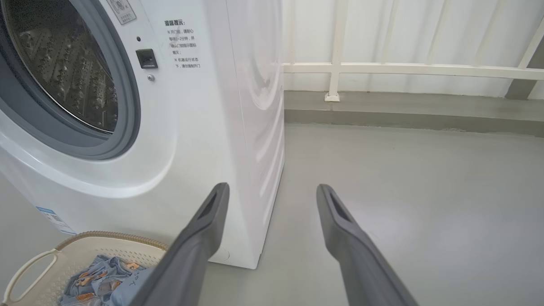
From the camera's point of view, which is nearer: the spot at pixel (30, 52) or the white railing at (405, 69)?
spot at pixel (30, 52)

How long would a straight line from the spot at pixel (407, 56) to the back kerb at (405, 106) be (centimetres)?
21.0

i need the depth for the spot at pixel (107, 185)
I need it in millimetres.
415

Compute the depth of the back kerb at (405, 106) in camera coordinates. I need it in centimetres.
97.8

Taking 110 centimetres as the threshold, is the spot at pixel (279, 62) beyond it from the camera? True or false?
False

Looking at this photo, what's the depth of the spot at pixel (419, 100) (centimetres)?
102.4

